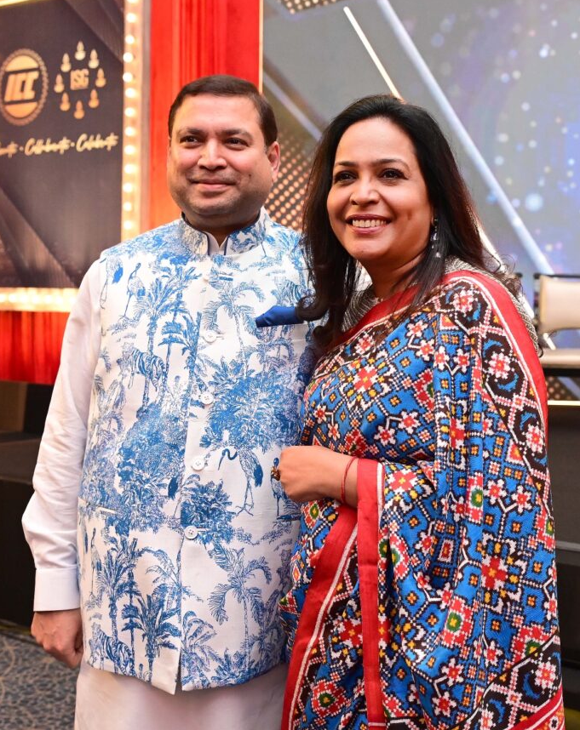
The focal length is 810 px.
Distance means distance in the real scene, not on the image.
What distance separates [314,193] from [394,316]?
27 cm

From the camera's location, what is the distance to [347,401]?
3.56ft

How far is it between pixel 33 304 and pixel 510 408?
400 cm

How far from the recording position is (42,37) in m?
4.48

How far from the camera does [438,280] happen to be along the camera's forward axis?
3.55 ft

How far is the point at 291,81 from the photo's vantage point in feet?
14.2

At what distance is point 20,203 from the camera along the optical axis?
4.63m

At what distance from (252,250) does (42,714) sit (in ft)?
5.47

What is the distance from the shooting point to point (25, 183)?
460 cm

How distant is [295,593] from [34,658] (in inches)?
76.9

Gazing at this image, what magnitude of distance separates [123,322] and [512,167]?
333 centimetres

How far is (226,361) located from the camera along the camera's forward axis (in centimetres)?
132

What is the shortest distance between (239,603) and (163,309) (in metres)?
0.49

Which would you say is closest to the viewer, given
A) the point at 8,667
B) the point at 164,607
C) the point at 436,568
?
the point at 436,568

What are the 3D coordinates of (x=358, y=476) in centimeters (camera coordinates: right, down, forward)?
(9, 14, 104)

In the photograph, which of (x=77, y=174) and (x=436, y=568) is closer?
(x=436, y=568)

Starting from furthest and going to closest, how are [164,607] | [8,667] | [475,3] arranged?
[475,3], [8,667], [164,607]

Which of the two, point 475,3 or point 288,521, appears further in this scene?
point 475,3

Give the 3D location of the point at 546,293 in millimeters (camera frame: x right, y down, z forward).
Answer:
(1294, -364, 4115)

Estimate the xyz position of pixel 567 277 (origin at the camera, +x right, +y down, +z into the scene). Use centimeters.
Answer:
(142, -45, 417)

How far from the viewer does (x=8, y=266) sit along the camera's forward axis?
15.3 ft

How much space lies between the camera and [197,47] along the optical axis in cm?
407

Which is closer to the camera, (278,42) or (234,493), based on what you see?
(234,493)
